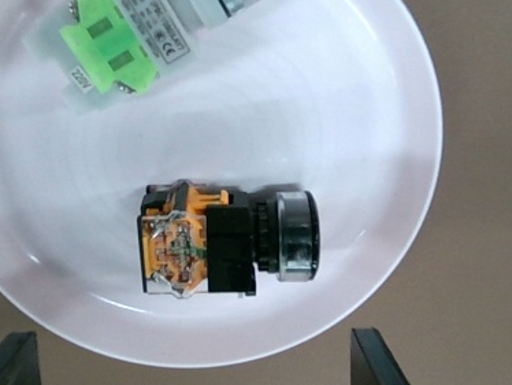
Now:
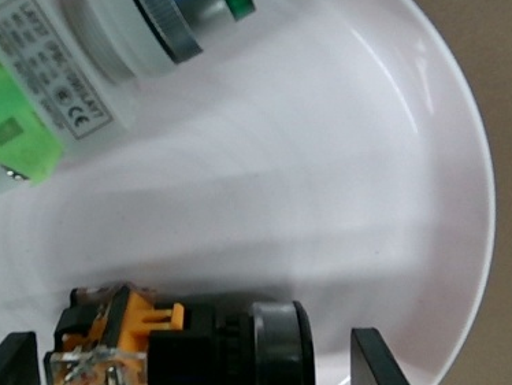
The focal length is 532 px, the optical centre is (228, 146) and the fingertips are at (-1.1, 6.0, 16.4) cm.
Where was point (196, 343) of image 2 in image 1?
[239, 212]
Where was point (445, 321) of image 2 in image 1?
[408, 210]
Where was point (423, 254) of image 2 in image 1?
[393, 162]
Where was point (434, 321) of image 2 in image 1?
[401, 209]
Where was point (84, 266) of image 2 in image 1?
[155, 168]
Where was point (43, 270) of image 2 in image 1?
[127, 171]
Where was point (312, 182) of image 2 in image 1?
[317, 108]
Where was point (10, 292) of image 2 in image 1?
[103, 187]
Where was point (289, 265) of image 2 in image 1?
[301, 167]
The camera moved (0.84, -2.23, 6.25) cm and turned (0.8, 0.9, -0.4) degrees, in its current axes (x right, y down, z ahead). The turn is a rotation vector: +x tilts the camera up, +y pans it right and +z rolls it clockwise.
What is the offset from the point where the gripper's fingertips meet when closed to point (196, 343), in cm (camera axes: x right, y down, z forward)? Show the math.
Match in image 1: (239, 212)
Lens distortion: small
Without the rotation = (239, 212) rotated by (-0.8, -0.9, 0.4) degrees = (230, 220)
Shift in y = 220 - 343 = -123 px
Pixels from centre = 220 - 146 = 74 px
Depth = (focal length * move down - pixels from centre * move ahead) / shift = (532 * (-2.23) - 74 * 6.25) / (-123) = (-1186.36 - 462.5) / (-123) = -1648.86 / (-123) = 13.4 cm
Right of the camera = (x - centre x) * depth / focal length = (196 - 228) * 13.4 / 532 = -0.8 cm
Down from the camera = (y - centre y) * depth / focal length = (343 - 146) * 13.4 / 532 = 5.0 cm
From the fingertips = (right, down, depth) - fingertips = (-0.8, 5.0, 13.4) - (-1.1, 6.0, 16.4) = (0.3, -1.0, -3.0) cm
Between the fingers? maybe
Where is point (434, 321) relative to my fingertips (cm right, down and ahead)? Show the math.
Match in image 1: (401, 209)
Lens distortion: small
Without the rotation = (401, 209) rotated by (-0.8, -0.9, 0.4) degrees = (392, 217)
Shift in y = 217 - 321 = -104 px
Pixels from centre = 217 - 146 = 71 px
Depth = (focal length * move down - pixels from centre * move ahead) / shift = (532 * (-2.23) - 71 * 6.25) / (-104) = (-1186.36 - 443.75) / (-104) = -1630.11 / (-104) = 15.7 cm
Right of the camera = (x - centre x) * depth / focal length = (434 - 228) * 15.7 / 532 = 6.1 cm
Down from the camera = (y - centre y) * depth / focal length = (321 - 146) * 15.7 / 532 = 5.2 cm
From the fingertips = (right, down, depth) - fingertips = (6.1, 5.2, 15.7) - (-1.1, 6.0, 16.4) = (7.2, -0.8, -0.7) cm
Between the fingers? no
